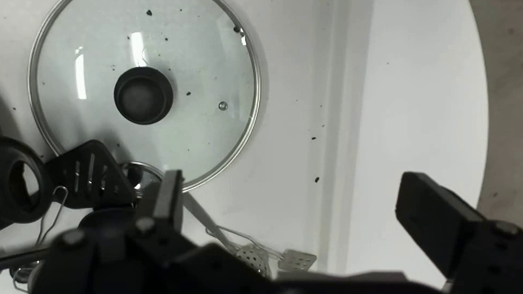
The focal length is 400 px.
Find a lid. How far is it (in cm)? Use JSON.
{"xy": [152, 60], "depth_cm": 41.8}
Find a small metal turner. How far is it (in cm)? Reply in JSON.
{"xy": [298, 260], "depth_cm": 50.0}
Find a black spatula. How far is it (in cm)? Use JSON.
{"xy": [87, 177], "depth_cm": 42.4}
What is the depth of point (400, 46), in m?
0.428
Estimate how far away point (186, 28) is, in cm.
41.0
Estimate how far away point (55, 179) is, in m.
0.443
